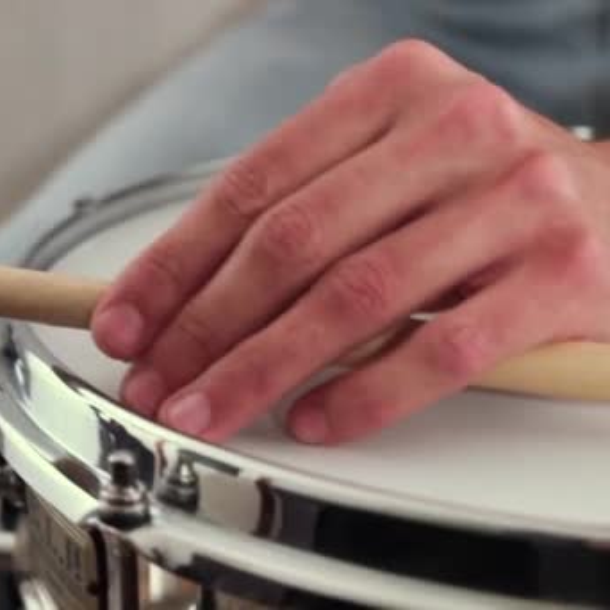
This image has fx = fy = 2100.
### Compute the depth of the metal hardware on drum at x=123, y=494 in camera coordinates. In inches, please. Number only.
23.9

